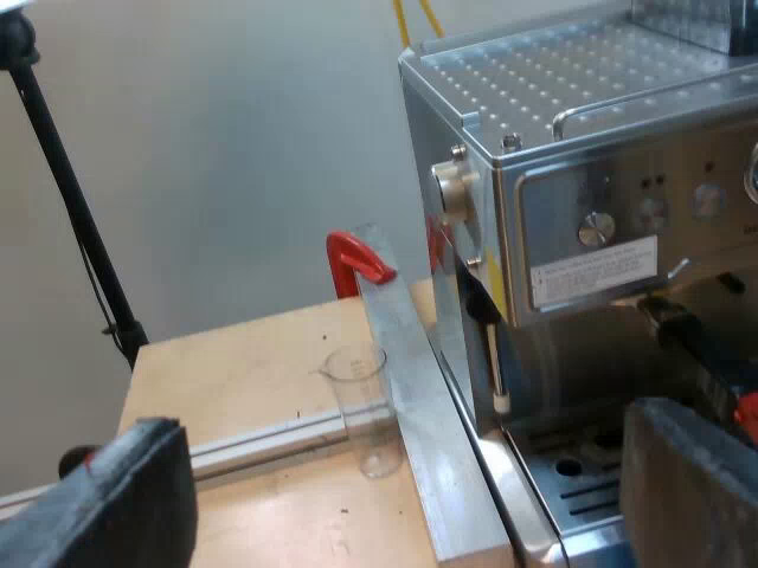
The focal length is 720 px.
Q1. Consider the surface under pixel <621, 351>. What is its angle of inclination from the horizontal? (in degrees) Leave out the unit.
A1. 90

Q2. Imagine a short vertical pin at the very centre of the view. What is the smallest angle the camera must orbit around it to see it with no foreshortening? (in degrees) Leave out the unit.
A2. 29

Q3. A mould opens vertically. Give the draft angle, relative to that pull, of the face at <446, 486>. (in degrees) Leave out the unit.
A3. 90

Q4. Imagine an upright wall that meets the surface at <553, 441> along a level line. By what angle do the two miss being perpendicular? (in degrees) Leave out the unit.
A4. 0

